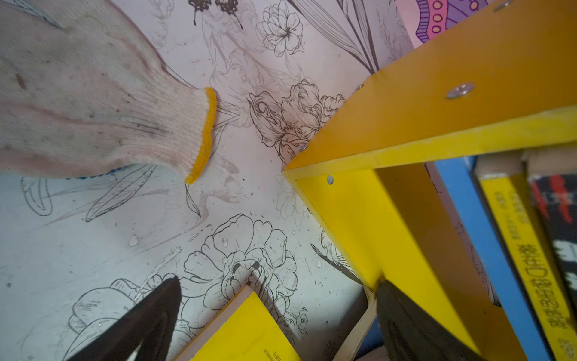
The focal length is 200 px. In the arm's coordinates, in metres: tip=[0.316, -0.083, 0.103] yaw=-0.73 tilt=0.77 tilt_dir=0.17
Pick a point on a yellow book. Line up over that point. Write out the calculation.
Yellow book: at (243, 334)
Going straight down, the gripper lands at: (223, 250)
Offset right in the image ≈ 0.012 m
Offset up in the image ≈ -0.059 m
Image right, in the arm's axes = (cos(yaw), sin(yaw)) = (cos(-0.73), sin(-0.73)) = (0.745, -0.667)
Image up, in the arm's axes = (-sin(yaw), cos(yaw)) = (0.667, 0.745)
Move = offset right × image right + offset up × image up = 0.012 × (0.745, -0.667) + (-0.059) × (0.667, 0.745) = (-0.030, -0.052) m
New position = tip + move = (0.316, -0.083) + (-0.030, -0.052) = (0.286, -0.135) m
Distance to move = √((-0.030)² + (-0.052)²) = 0.060 m
Lined up before the move (within 0.02 m)? 0.060 ≥ 0.02, so no
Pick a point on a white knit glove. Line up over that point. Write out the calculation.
White knit glove: at (97, 112)
Going straight down, the gripper lands at: (223, 250)
Offset right in the image ≈ -0.089 m
Offset up in the image ≈ 0.096 m
Image right, in the arm's axes = (cos(yaw), sin(yaw)) = (cos(-0.73), sin(-0.73)) = (0.745, -0.667)
Image up, in the arm's axes = (-sin(yaw), cos(yaw)) = (0.667, 0.745)
Move = offset right × image right + offset up × image up = -0.089 × (0.745, -0.667) + 0.096 × (0.667, 0.745) = (-0.002, 0.131) m
New position = tip + move = (0.316, -0.083) + (-0.002, 0.131) = (0.314, 0.048) m
Distance to move = √((-0.002)² + 0.131²) = 0.131 m
Lined up before the move (within 0.02 m)? 0.131 ≥ 0.02, so no
